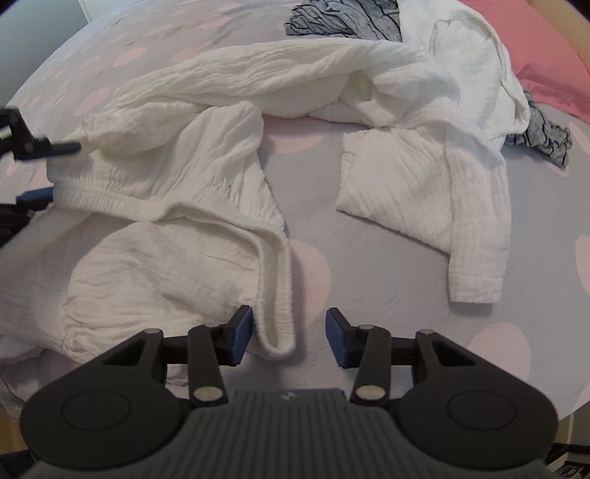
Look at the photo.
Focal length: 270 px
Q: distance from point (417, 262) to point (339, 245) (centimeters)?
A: 5.7 centimeters
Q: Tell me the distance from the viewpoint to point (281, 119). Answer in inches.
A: 9.7 inches
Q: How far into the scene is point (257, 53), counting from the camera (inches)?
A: 7.2 inches
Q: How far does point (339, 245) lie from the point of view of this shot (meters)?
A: 0.189 meters
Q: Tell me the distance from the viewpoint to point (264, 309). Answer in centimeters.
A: 13.7 centimeters
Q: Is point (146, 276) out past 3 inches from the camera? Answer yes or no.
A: Yes
